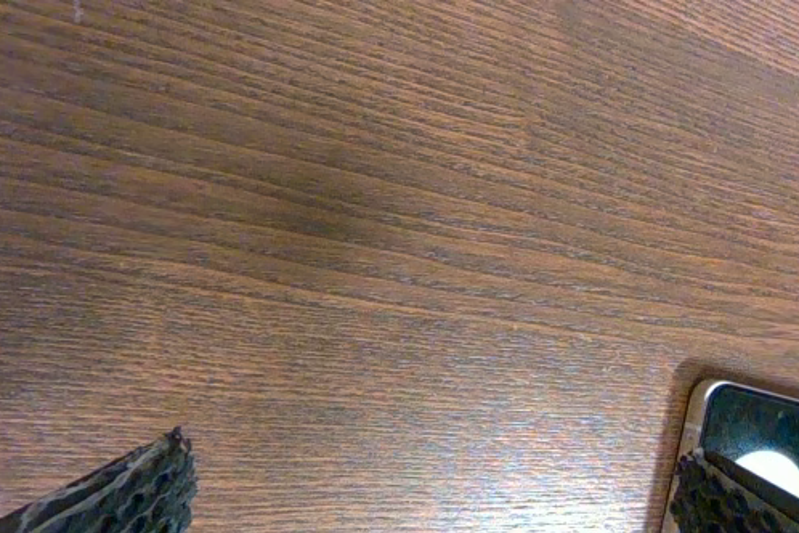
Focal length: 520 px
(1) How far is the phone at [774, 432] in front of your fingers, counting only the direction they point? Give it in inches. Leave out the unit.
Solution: 2.8
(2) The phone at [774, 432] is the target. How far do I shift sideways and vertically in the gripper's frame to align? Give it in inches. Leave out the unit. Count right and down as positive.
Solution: [4.6, 2.0]
